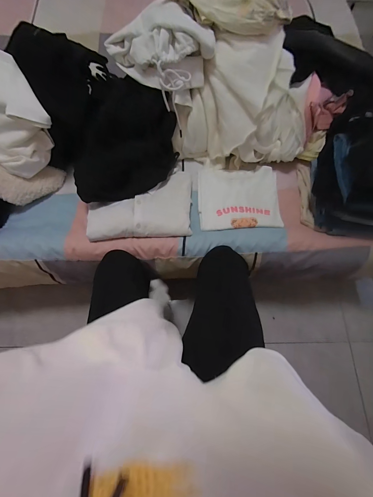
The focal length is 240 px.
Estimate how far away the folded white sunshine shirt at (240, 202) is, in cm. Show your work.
Edges: (197, 198), (278, 198)
Actual span ≈ 24.6 cm
Span in pixels = 278 − 197 = 81 px
Distance = focal length × actual span / span in pixels = 240 × 24.6 / 81 = 72.9 cm
